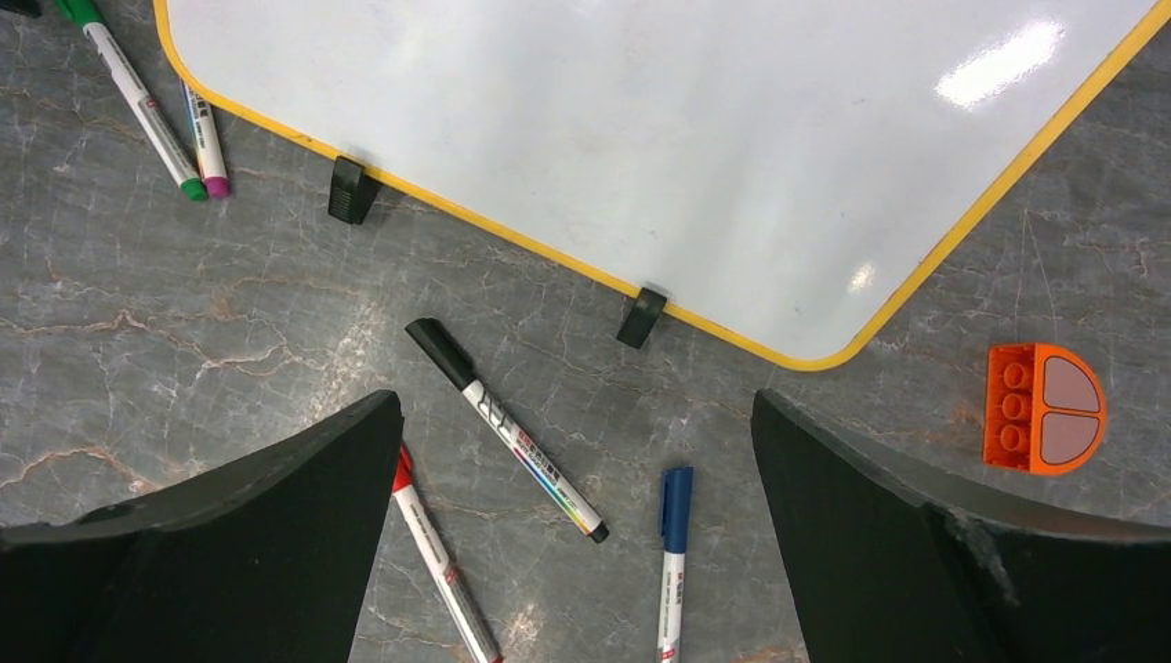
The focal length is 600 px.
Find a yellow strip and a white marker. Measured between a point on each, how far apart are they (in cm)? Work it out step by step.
Yellow strip: pixel (1070, 107), depth ~ 19.3 cm
White marker: pixel (213, 171), depth ~ 28.8 cm
Difference in the image plane ~ 33.9 cm
Depth difference = 28.8 - 19.3 = 9.5 cm
Straight-line distance = sqrt(difference in the image plane**2 + depth difference**2) = sqrt(33.9**2 + 9.5**2) = 35.2 cm
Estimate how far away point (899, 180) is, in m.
0.220
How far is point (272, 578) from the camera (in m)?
0.088
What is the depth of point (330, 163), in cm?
30.3
